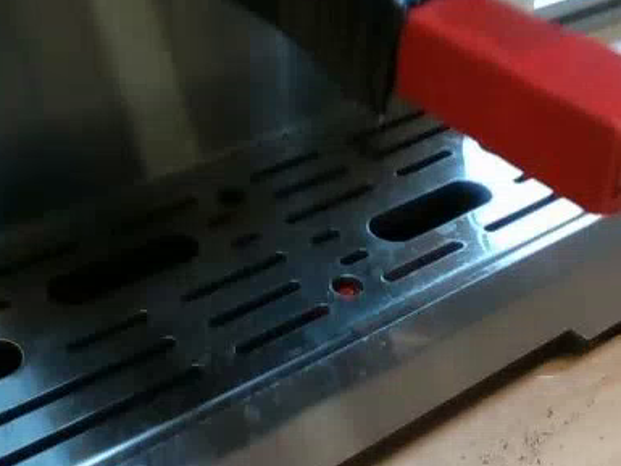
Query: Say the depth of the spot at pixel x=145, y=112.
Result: Roughly 35.6 cm.
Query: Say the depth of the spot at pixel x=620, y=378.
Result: Roughly 37.5 cm.
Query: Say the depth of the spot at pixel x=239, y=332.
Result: Roughly 30.2 cm.
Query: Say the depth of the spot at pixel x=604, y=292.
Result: Roughly 36.3 cm.
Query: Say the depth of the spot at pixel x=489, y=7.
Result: Roughly 16.7 cm.
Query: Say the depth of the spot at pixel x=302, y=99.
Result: Roughly 40.3 cm.
